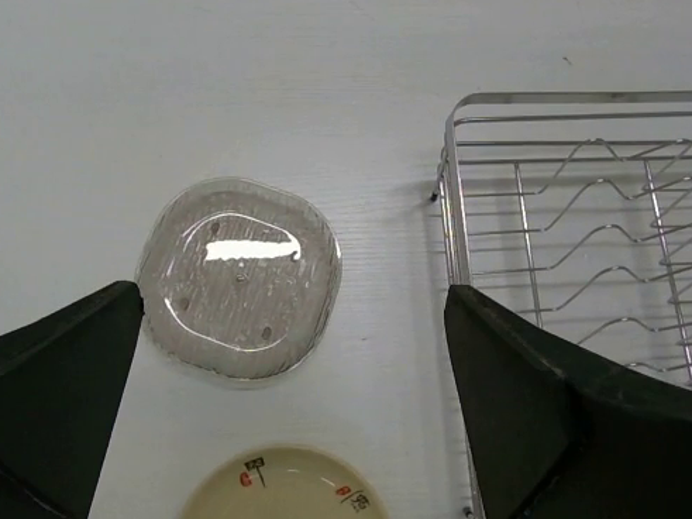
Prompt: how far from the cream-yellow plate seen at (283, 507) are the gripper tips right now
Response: approx 29.0 cm

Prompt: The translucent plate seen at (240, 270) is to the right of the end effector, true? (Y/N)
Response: N

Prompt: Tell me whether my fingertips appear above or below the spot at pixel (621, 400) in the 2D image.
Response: In the 2D image, the fingertips are above the spot at pixel (621, 400).

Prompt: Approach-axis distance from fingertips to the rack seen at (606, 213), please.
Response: 22.1 cm.

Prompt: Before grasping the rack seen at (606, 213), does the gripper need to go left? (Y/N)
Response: N

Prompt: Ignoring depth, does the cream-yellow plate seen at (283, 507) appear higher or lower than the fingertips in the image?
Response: The cream-yellow plate seen at (283, 507) is lower in the image.

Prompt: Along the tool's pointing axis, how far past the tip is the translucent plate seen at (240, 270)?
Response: 16.5 cm or so.

